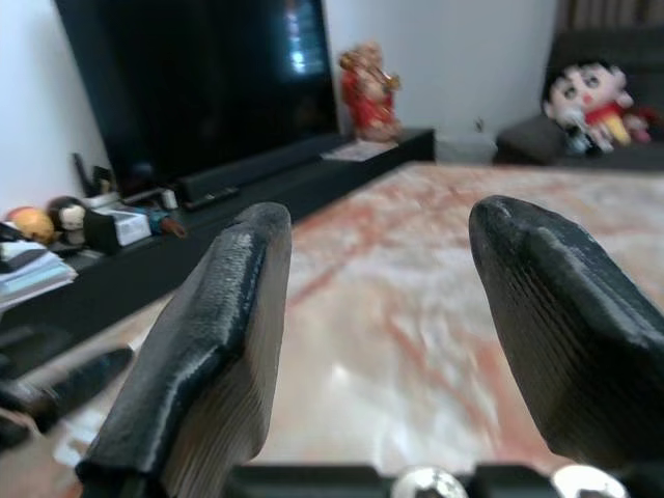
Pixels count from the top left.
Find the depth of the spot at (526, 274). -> 70 millimeters.
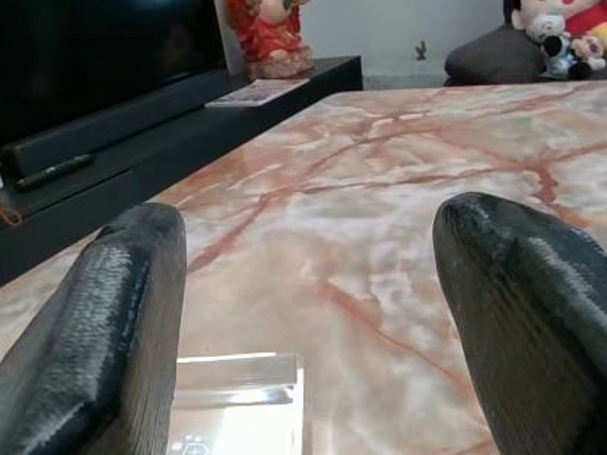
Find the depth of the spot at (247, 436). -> 250 millimeters.
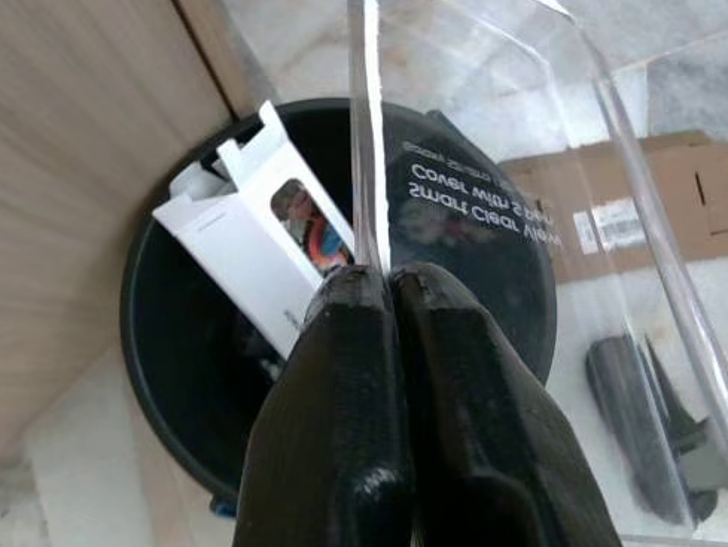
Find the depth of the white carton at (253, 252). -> 427 millimeters.
